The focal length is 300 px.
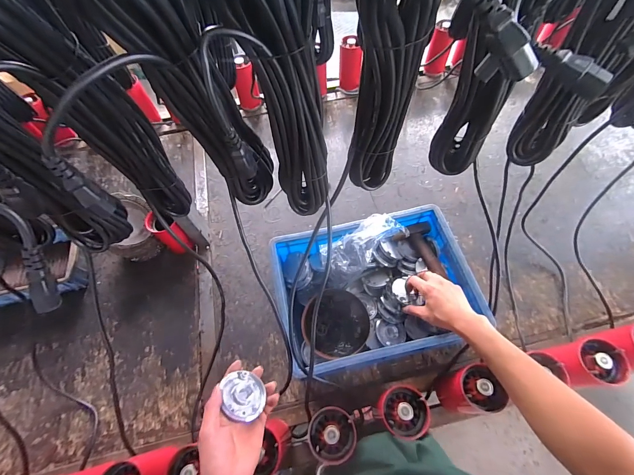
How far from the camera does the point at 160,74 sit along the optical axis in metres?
0.26

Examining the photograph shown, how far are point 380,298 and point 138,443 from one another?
0.60 m

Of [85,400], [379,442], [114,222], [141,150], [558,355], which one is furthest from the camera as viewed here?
[85,400]

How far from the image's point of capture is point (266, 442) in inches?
19.66

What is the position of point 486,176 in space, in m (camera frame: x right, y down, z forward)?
(0.513, -0.186, 0.902)

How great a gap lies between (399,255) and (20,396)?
0.93 metres

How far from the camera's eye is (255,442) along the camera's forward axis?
427mm

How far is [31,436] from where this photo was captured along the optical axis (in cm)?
63.6

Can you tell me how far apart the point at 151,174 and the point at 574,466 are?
2.096ft

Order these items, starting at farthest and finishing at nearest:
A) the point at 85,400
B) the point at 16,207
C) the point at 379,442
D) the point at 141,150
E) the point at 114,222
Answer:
the point at 85,400 > the point at 379,442 > the point at 114,222 > the point at 141,150 > the point at 16,207

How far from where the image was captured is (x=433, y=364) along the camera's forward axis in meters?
0.68

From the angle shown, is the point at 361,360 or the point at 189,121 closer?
the point at 189,121

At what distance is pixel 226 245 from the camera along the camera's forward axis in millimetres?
835

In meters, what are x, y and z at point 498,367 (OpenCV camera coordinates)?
(0.280, 0.201, 0.460)

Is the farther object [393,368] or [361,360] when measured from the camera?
[393,368]

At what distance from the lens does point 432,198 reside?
0.89 metres

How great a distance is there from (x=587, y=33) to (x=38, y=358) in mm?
1129

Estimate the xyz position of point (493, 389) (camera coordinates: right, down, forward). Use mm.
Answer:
(298, 258, 505)

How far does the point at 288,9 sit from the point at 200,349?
0.70 meters

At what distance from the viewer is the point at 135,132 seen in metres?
0.33

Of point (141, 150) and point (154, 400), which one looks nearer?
point (141, 150)

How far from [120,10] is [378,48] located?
8.23 inches

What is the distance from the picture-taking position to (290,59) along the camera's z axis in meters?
0.27
